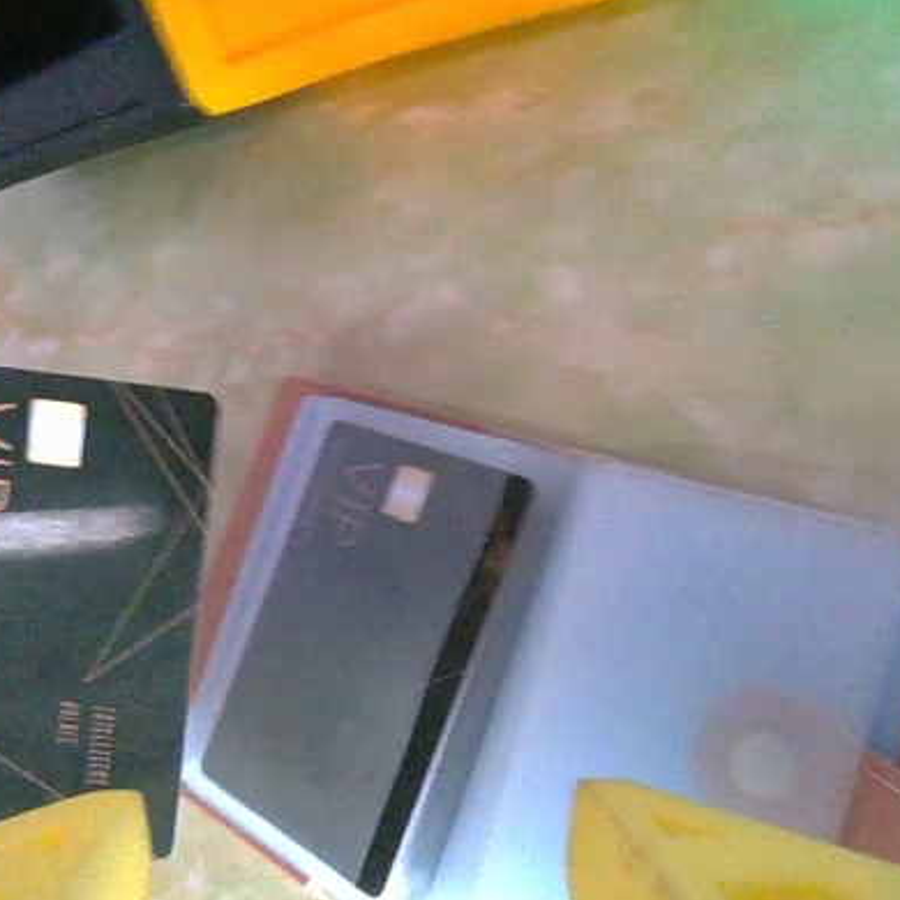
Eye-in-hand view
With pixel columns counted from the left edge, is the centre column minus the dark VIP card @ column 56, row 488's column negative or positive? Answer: positive
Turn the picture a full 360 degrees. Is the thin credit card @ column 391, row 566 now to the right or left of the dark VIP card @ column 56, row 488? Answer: right
